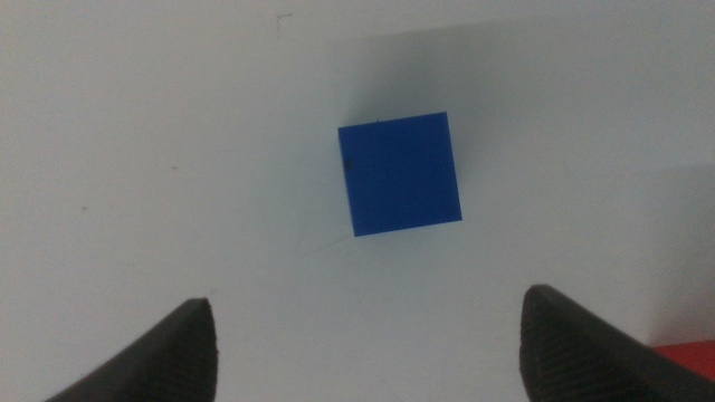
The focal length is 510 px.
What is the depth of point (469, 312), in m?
0.281
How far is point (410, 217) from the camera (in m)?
0.228
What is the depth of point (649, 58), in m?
0.283
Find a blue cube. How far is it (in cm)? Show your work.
Location: (398, 161)
Edges: (345, 182), (453, 165)
Size in the image = √((453 - 345)² + (182 - 165)²) = 109 px
Physical size ≈ 4.9 cm
Depth = focal length · physical size / size in the image = 510 · 4.9 / 109 = 22.9 cm
